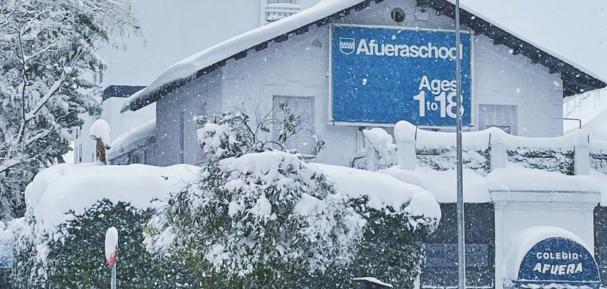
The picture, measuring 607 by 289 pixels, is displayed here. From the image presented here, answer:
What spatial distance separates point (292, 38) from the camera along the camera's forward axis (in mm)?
28385

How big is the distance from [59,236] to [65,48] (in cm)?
953

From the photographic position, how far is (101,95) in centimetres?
3347

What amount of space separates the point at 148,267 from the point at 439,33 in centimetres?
1148

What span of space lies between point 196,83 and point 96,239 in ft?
33.2

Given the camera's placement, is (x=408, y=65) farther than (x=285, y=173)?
Yes

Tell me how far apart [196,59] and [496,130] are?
25.7 feet

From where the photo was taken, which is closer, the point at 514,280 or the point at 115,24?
the point at 514,280

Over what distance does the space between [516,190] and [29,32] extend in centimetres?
1302

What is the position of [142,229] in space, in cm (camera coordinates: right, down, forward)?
(-306, 161, 2095)

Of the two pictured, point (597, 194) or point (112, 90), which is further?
point (112, 90)

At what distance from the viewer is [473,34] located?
96.5 ft

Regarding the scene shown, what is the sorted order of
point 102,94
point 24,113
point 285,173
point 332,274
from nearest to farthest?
point 285,173
point 332,274
point 24,113
point 102,94

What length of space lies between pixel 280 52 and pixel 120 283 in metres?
9.27

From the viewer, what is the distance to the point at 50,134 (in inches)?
1185

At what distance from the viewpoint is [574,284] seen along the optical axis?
2378cm

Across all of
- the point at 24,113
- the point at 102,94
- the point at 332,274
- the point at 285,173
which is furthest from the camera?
the point at 102,94

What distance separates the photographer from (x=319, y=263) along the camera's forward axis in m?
18.3

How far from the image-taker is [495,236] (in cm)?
2459

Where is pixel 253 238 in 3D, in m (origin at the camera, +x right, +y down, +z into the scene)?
(-0.82, 1.53, 18.02)

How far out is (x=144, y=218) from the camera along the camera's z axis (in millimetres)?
21206

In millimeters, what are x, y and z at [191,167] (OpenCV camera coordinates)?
(-2279, 460, 22427)

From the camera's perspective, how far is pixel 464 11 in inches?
1119
